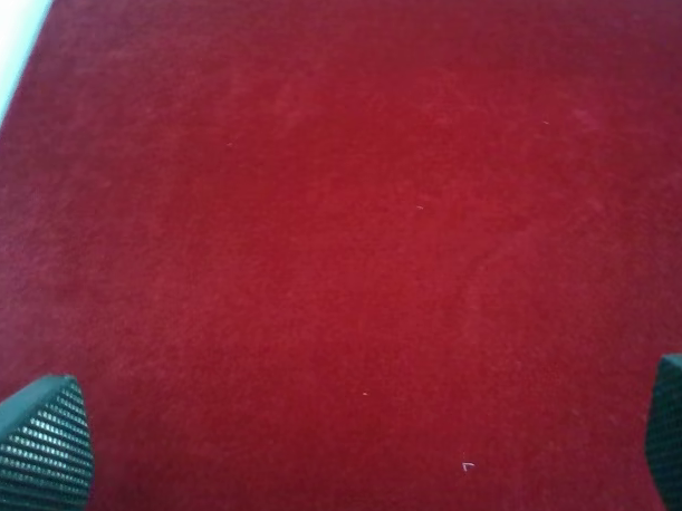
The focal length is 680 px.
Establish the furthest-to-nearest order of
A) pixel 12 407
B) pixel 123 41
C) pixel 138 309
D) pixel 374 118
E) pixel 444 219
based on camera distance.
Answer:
pixel 123 41
pixel 374 118
pixel 444 219
pixel 138 309
pixel 12 407

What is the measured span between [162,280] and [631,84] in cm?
36.3

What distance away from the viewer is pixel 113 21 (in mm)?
558

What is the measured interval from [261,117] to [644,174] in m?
0.27

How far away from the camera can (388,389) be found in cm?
37.7

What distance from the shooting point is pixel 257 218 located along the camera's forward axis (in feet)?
1.46

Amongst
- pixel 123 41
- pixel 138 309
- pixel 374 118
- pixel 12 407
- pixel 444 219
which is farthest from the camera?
pixel 123 41

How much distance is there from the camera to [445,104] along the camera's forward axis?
1.634 ft

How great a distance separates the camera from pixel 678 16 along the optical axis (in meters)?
0.55

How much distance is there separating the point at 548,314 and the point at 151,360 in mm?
232

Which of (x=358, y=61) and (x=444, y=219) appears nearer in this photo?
(x=444, y=219)

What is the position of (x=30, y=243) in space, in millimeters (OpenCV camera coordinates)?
(-197, -7, 438)

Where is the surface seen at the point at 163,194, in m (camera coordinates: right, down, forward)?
(-0.119, -0.041, 0.458)

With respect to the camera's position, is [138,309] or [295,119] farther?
[295,119]

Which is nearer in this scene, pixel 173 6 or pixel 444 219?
pixel 444 219

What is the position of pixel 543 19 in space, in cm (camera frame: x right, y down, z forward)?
(16.2, -18.9, 54.9)

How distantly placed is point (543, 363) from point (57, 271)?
0.30m

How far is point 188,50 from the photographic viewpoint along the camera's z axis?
0.54m

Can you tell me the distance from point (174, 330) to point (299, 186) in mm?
128

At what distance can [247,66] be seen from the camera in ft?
1.73

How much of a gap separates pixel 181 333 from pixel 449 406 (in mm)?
159

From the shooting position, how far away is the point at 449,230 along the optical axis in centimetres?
43.6

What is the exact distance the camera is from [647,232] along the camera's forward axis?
431 millimetres
